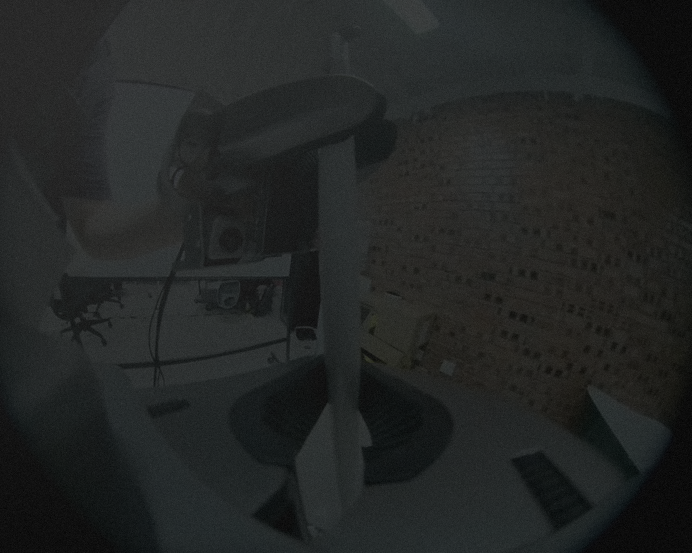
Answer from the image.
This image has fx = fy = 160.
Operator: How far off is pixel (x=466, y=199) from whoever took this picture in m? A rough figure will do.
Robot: 0.86 meters
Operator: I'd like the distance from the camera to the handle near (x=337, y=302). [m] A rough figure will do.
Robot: 0.08 meters
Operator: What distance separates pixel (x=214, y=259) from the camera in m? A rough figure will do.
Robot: 0.10 meters
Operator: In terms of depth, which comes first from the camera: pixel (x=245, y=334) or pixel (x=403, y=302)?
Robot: pixel (x=403, y=302)
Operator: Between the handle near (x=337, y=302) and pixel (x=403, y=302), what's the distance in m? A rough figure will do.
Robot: 1.14 meters
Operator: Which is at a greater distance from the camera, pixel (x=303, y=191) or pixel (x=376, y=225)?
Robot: pixel (x=376, y=225)
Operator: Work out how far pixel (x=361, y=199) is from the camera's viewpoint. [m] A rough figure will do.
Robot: 1.57 meters
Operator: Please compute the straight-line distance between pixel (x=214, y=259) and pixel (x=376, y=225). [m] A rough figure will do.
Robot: 1.46 meters
